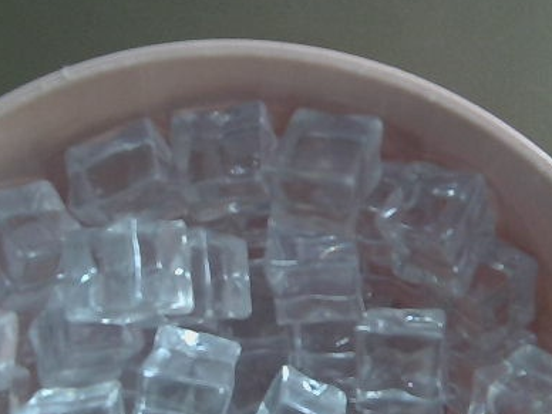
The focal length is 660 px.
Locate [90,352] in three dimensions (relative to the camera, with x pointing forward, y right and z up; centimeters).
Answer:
(16.7, -4.7, -3.7)

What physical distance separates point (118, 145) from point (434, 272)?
0.083 meters

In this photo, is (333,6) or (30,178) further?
(333,6)

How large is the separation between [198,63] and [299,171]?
3.4cm

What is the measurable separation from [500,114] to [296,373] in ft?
0.391

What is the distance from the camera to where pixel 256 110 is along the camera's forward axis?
0.154 m

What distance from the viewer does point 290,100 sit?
5.89 inches

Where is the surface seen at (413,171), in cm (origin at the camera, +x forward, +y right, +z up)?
(15.1, 3.2, 0.8)

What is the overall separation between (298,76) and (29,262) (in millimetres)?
80

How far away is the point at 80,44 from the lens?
0.243 meters

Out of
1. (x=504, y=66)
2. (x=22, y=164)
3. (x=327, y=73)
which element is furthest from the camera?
(x=504, y=66)

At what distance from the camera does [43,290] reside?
0.165 metres

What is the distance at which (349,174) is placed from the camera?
15.3cm

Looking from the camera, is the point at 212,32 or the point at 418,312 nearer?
the point at 418,312

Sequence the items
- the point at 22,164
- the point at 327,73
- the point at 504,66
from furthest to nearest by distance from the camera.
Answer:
1. the point at 504,66
2. the point at 22,164
3. the point at 327,73

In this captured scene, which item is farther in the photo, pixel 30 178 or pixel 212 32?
pixel 212 32

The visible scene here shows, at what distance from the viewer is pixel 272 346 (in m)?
0.173

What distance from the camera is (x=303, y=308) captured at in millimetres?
167

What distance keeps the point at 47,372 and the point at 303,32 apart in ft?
0.464

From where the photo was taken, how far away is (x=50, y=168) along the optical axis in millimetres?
165

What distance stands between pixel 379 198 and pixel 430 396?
2.25 inches

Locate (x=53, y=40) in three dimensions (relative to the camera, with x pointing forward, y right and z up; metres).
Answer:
(0.242, -0.080, 0.060)

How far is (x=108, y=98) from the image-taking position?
0.492ft
